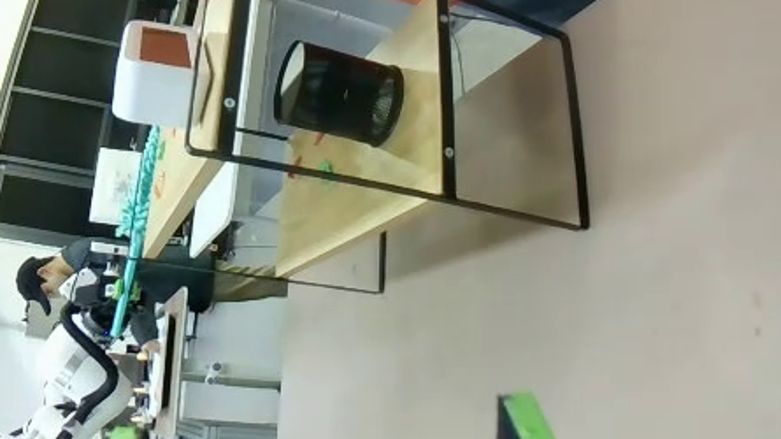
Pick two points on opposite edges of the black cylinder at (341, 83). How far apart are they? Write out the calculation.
Physical size ≈ 7.6 cm
Edges: (329, 133), (349, 55)
Size in the image = √((349 - 329)² + (133 - 55)²) = 81 px
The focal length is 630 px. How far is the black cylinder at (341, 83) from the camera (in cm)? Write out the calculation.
Distance from the camera = focal length · physical size / size in the image = 630 · 7.6 / 81 = 59.1 cm
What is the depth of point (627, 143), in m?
0.498
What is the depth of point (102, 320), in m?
1.011
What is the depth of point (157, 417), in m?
2.285
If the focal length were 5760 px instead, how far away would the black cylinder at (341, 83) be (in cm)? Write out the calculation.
Distance from the camera = focal length · physical size / size in the image = 5760 · 7.6 / 81 = 540.4 cm
